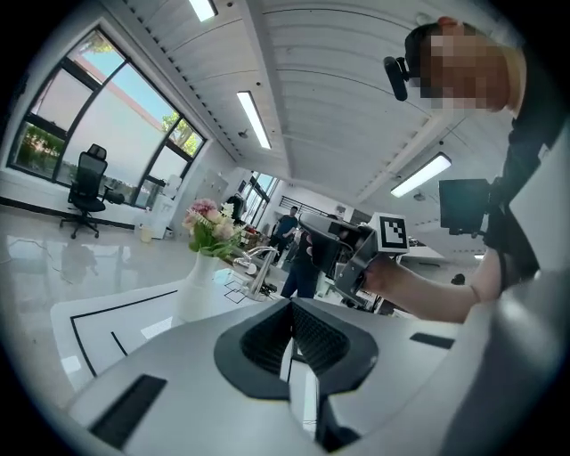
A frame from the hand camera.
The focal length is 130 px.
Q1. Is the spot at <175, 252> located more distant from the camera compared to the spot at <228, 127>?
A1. no

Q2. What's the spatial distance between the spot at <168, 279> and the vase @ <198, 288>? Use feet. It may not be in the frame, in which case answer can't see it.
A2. around 5.8 ft

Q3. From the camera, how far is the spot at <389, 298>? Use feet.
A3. around 0.6 ft

